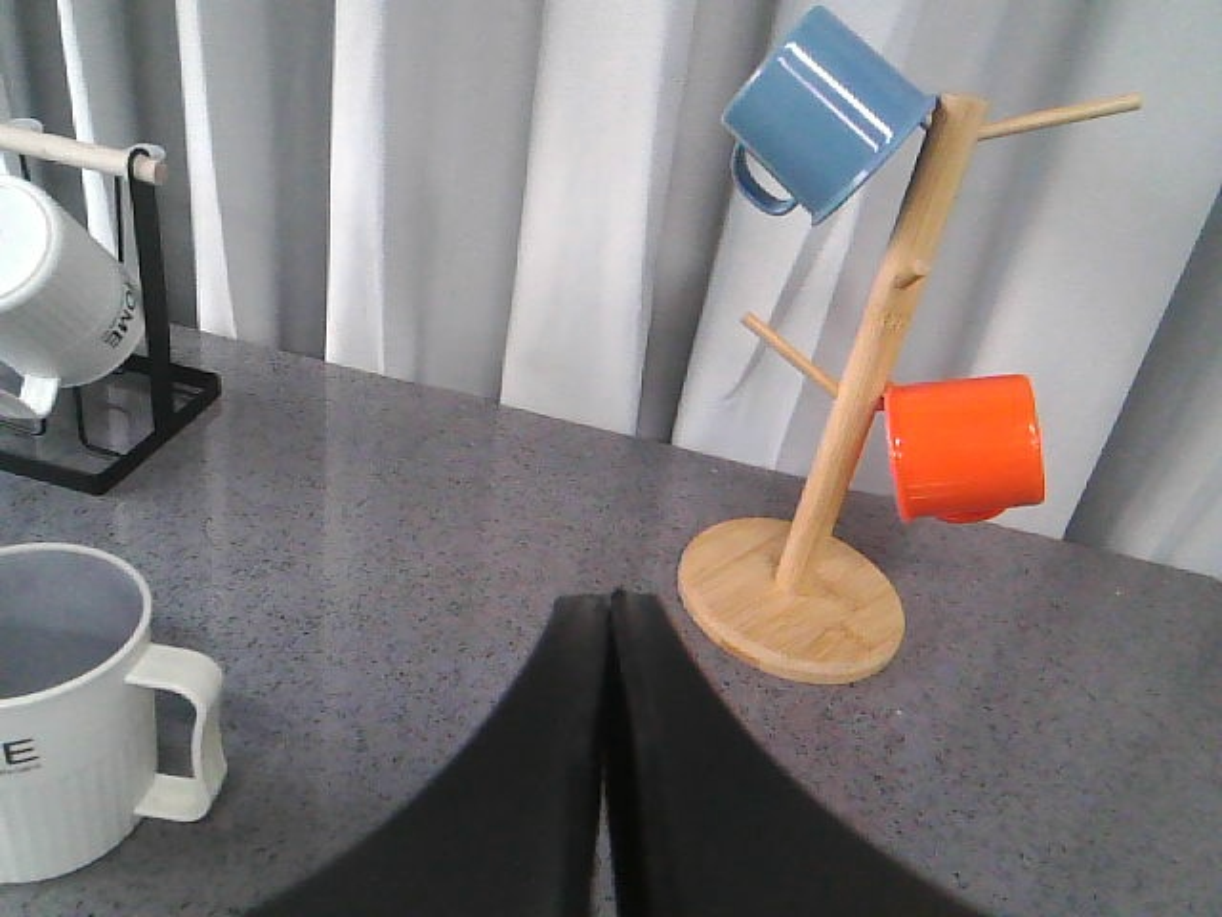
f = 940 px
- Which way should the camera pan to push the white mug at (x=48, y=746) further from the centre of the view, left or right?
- Right.
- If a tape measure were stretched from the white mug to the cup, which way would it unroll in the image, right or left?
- Right.
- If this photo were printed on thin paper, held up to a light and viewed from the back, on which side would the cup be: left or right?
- Left.
